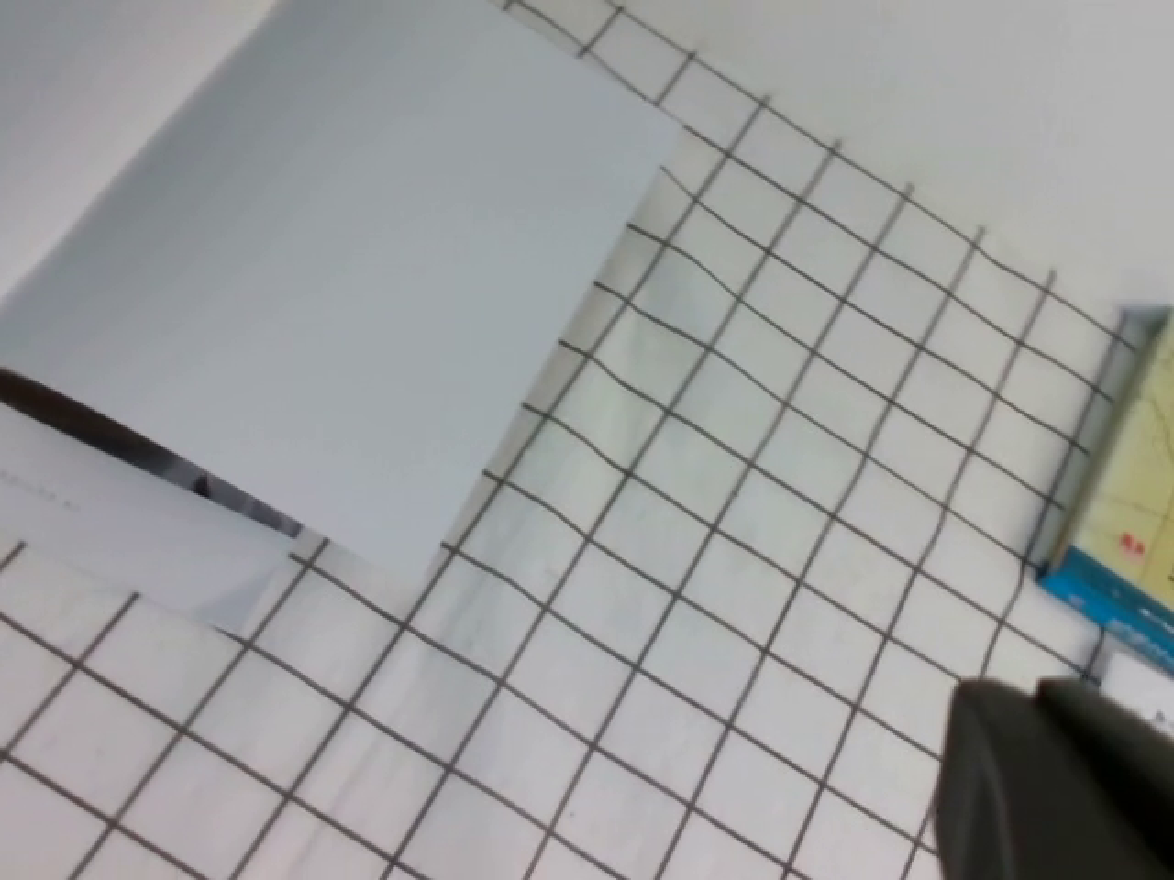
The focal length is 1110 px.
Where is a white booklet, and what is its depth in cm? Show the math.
Location: (299, 319)
Opposite edges: (109, 187), (509, 420)
Apparent size = sqrt((509 - 109)^2 + (420 - 187)^2) = 463 px
True size: about 19.6 cm
Depth = focal length * true size / apparent size = 1110 * 19.6 / 463 = 47.0 cm
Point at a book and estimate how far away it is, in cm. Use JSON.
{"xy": [1110, 567], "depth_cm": 53.1}
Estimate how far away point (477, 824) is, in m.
0.438
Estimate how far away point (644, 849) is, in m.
0.452
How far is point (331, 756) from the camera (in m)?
0.434
